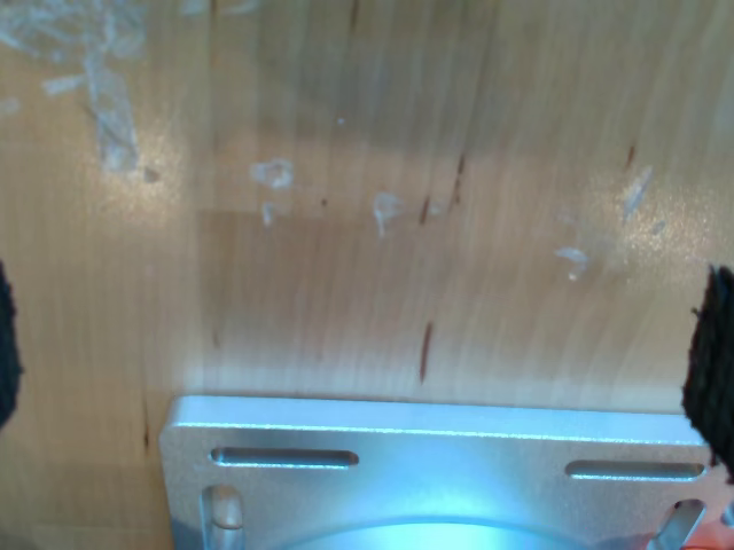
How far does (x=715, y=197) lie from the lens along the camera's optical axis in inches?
4.75

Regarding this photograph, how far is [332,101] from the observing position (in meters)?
0.110

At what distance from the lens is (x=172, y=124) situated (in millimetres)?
112

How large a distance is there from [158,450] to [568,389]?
0.090 meters

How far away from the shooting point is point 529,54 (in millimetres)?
106

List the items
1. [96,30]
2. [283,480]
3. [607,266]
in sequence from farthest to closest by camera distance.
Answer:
[283,480] → [607,266] → [96,30]

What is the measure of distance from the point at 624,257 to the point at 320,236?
0.181 feet

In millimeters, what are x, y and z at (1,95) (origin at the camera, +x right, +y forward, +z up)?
(-58, 108, 27)

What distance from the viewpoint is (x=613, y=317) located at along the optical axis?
0.446ft

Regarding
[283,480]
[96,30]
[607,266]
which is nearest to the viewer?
[96,30]

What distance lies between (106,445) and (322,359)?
0.055 metres

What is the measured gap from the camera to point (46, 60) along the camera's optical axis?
0.105m

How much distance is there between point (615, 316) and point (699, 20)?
0.056 m

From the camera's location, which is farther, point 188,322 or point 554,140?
point 188,322

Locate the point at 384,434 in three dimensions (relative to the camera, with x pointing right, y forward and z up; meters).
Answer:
(0.002, 0.145, -0.034)

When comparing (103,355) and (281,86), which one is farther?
(103,355)

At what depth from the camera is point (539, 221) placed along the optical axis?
0.123m

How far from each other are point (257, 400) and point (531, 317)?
59 mm

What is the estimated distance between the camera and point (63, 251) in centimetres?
12.5

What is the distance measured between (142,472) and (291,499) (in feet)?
0.115

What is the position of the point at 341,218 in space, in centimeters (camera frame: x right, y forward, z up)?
(-0.6, 12.2, 1.0)

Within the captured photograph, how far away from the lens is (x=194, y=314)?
0.440ft

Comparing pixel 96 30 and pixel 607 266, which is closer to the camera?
pixel 96 30
